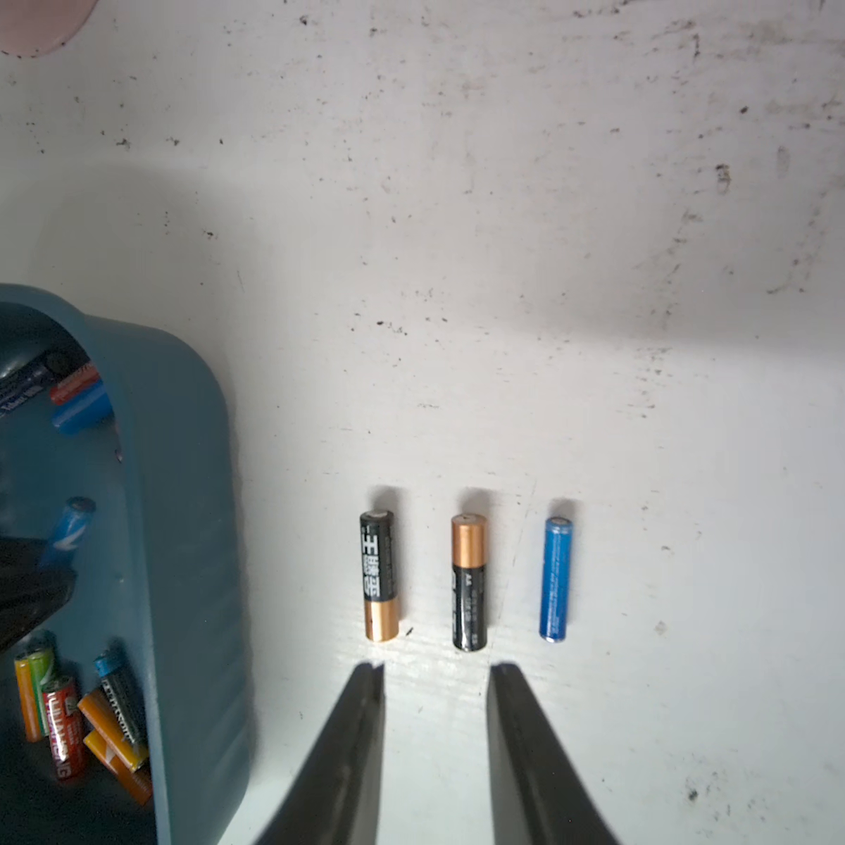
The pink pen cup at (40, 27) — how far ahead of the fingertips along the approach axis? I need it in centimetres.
18.6cm forward.
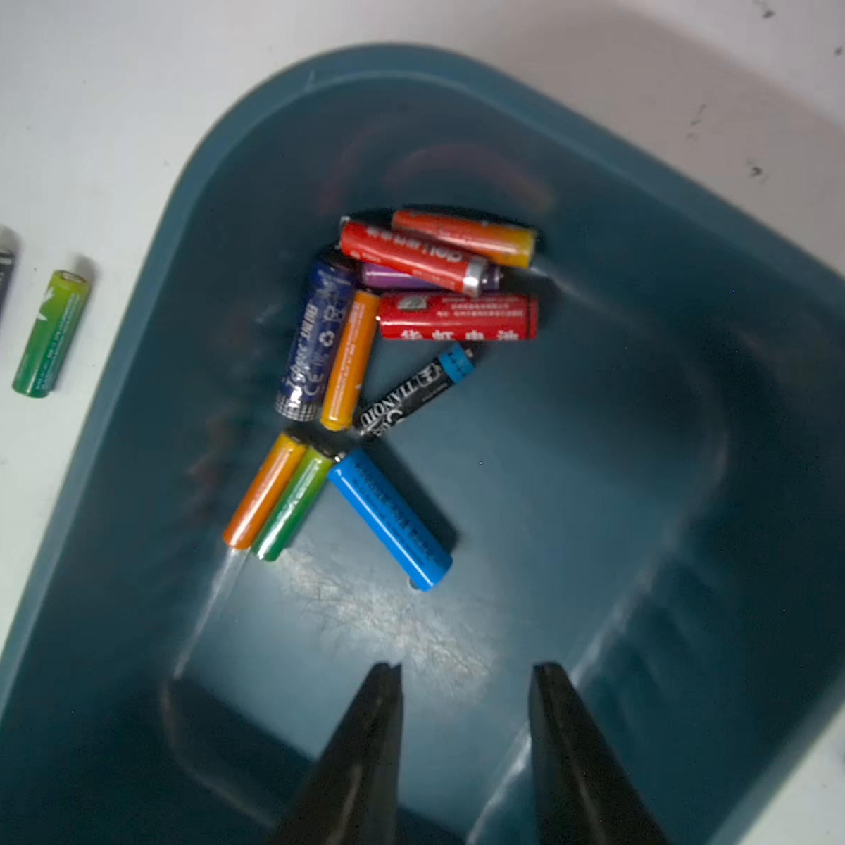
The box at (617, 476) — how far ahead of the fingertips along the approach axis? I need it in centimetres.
6.8cm forward.
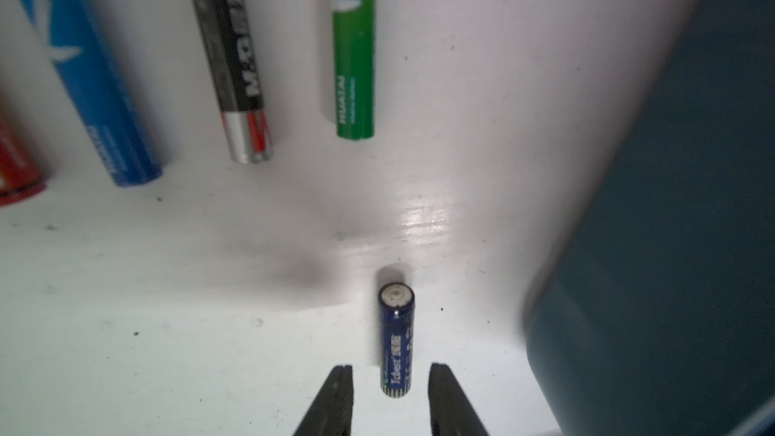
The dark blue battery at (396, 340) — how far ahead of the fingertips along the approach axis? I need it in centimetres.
1.4cm forward.
